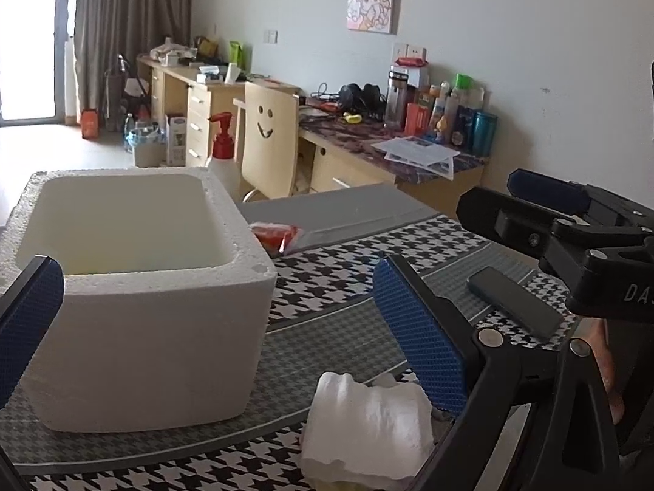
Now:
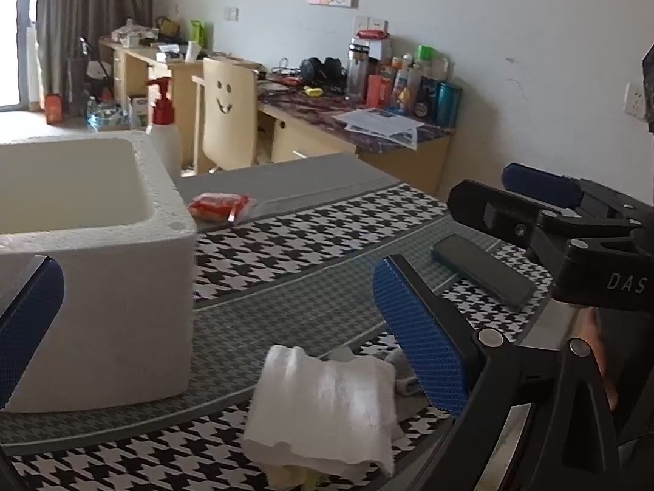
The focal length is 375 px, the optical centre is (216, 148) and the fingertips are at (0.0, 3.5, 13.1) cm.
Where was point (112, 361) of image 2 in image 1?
[182, 388]
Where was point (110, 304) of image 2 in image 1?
[190, 338]
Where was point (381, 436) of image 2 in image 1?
[421, 455]
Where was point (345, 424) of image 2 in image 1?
[390, 445]
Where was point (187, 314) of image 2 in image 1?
[256, 348]
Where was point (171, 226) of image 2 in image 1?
[254, 269]
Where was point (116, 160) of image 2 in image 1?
[186, 198]
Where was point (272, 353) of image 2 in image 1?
[324, 379]
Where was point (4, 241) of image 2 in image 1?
[96, 282]
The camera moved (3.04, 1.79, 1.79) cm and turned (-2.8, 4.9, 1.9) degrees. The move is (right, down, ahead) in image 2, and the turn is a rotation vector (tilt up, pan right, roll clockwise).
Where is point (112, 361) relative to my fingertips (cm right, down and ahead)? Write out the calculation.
In image 1: (182, 388)
Lens distortion: too large to triangulate
Estimated depth ~ 20.9 cm
Right of the camera ~ -6.8 cm
Down from the camera ~ 13.9 cm
Offset = (right, down, depth) - fingertips = (-6.8, 13.9, 20.9) - (0.0, 3.5, 13.1) = (-6.8, 10.4, 7.8) cm
Would closing now pinch that exact spot? no
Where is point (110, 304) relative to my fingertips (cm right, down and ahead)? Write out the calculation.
In image 1: (190, 338)
Lens distortion: too large to triangulate
Estimated depth ~ 19.1 cm
Right of the camera ~ -5.9 cm
Down from the camera ~ 8.7 cm
Offset = (right, down, depth) - fingertips = (-5.9, 8.7, 19.1) - (0.0, 3.5, 13.1) = (-5.9, 5.2, 6.0) cm
Would closing now pinch that exact spot? no
